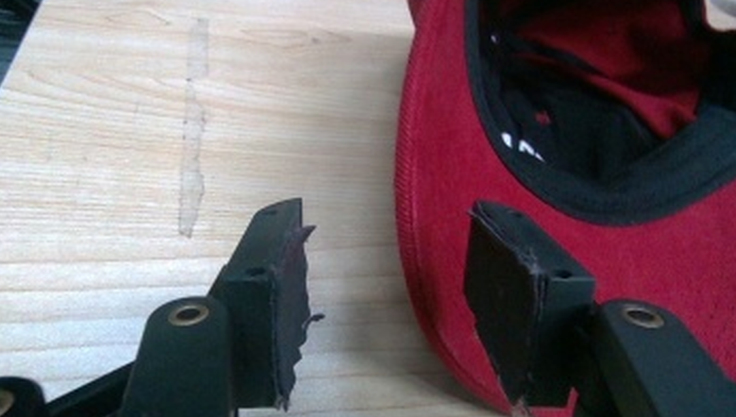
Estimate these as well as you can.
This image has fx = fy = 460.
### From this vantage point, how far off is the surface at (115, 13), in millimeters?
237

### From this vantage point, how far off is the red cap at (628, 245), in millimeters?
205

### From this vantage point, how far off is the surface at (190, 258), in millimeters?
156

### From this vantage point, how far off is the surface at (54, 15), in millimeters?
226

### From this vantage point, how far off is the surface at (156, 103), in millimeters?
201

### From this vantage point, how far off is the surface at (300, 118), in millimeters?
215

